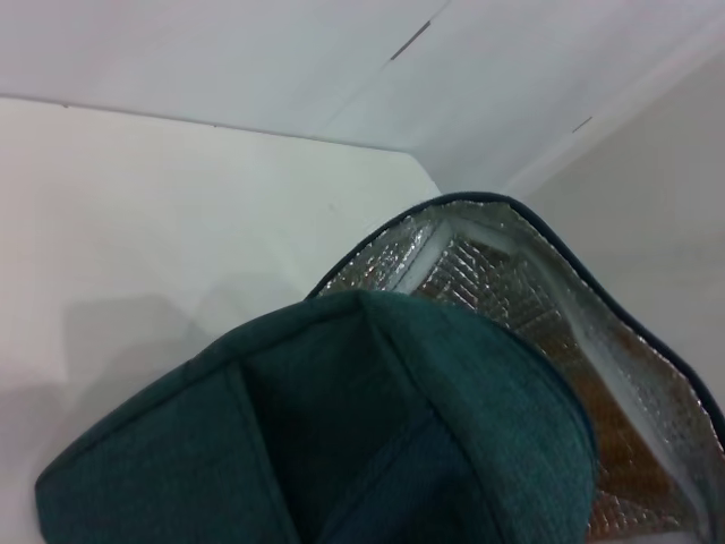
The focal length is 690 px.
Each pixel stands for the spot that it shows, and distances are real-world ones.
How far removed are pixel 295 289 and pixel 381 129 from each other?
0.290 m

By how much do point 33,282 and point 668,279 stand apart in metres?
1.451

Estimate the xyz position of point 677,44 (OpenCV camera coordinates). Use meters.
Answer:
(0.497, -0.356, 1.074)

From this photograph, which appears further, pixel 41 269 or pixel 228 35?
pixel 228 35

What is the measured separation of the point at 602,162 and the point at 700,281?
32.8 cm

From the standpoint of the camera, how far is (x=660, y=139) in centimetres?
145.7

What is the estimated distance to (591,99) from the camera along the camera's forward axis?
3.539ft

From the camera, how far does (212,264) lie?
42.6 cm

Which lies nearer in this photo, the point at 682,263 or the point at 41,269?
the point at 41,269

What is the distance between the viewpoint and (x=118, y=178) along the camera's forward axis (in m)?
0.406

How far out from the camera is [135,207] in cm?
40.3

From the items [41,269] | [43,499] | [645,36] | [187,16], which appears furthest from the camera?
[645,36]

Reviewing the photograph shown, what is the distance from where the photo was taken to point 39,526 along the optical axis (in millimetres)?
258

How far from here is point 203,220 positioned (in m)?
0.446

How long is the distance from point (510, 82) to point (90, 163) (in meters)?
0.536

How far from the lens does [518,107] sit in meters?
0.898

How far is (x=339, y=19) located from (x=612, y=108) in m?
0.894

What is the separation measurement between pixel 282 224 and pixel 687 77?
1.199 meters

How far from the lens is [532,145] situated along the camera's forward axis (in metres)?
1.143

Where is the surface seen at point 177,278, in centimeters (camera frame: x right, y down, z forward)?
(-10.1, 0.2, 39.4)

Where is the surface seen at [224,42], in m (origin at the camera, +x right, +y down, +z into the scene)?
(-0.082, -0.146, 0.434)

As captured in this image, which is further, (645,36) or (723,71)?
(723,71)

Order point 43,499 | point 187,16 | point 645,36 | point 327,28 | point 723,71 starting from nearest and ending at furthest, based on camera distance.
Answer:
point 43,499
point 187,16
point 327,28
point 645,36
point 723,71
